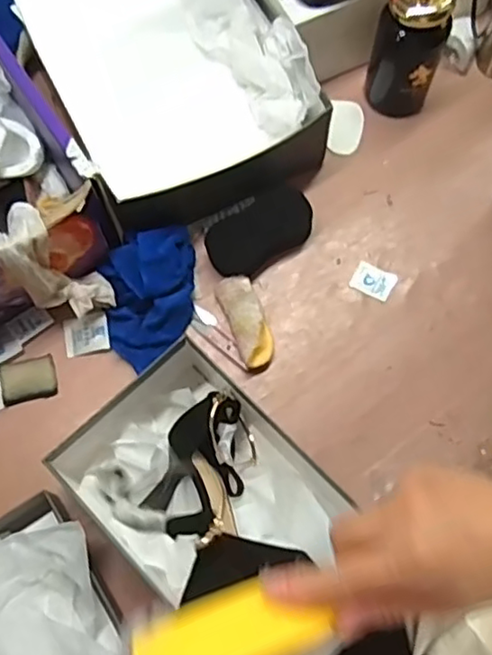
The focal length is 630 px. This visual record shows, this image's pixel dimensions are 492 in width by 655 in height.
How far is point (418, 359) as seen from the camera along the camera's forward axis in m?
0.693

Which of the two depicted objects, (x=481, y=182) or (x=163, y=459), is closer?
(x=163, y=459)

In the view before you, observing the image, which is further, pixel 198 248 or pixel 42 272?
pixel 198 248

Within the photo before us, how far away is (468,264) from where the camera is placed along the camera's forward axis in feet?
2.407

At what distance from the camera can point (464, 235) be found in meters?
0.745

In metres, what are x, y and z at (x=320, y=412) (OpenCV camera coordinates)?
(0.079, 0.091, 0.670)

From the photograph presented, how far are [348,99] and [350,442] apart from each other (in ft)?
1.439

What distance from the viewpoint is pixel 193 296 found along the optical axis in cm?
71.5

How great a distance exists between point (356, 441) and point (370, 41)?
0.475 metres

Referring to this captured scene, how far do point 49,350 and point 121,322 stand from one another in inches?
3.42

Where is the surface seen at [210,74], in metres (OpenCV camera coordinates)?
(-0.042, -0.293, 0.758)

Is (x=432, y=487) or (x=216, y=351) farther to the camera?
(x=216, y=351)

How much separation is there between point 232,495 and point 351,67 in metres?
0.538

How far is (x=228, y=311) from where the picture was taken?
27.58 inches

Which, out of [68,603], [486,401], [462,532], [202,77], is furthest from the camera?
[202,77]

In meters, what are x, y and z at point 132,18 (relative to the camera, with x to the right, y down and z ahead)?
(-0.131, -0.356, 0.758)

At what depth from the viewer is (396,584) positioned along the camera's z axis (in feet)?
0.964

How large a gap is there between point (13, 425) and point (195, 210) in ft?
1.048

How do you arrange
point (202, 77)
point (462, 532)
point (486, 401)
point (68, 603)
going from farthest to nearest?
point (202, 77)
point (486, 401)
point (68, 603)
point (462, 532)

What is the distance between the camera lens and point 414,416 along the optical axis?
2.188 feet

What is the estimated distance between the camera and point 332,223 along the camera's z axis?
29.64 inches

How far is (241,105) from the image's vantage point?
2.448 ft

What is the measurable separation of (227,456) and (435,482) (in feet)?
0.991
